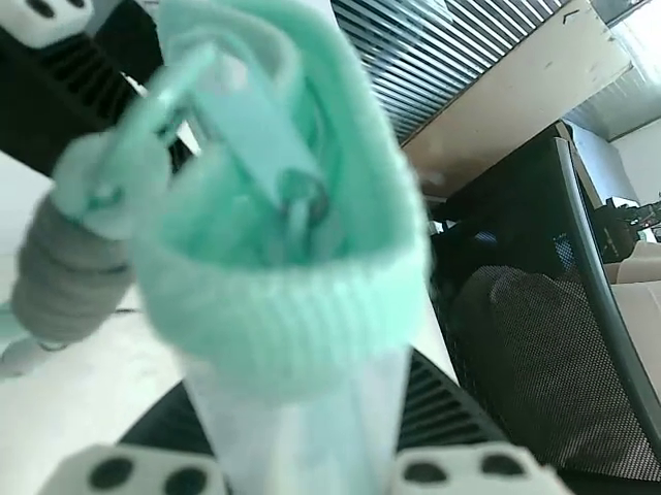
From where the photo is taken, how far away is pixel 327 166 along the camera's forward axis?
8.7 cm

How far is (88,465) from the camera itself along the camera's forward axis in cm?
7.5

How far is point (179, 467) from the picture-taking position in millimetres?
74

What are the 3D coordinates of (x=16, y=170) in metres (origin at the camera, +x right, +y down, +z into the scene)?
(-0.204, -0.048, 0.292)

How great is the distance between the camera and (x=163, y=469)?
0.074m

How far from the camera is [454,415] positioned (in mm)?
93

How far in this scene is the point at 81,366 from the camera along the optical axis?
0.934 ft

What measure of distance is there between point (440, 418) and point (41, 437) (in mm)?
262

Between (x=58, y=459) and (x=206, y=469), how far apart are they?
0.248m

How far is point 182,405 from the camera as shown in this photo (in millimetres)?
90

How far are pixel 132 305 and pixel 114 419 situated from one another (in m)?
0.072

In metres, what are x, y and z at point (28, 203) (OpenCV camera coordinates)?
(-0.196, -0.028, 0.292)

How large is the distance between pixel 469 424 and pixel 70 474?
0.228 ft

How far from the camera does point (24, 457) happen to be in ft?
0.827

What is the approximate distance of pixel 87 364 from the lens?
11.31 inches

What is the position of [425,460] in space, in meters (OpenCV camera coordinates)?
(0.014, 0.037, 0.081)

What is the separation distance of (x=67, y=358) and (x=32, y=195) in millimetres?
105
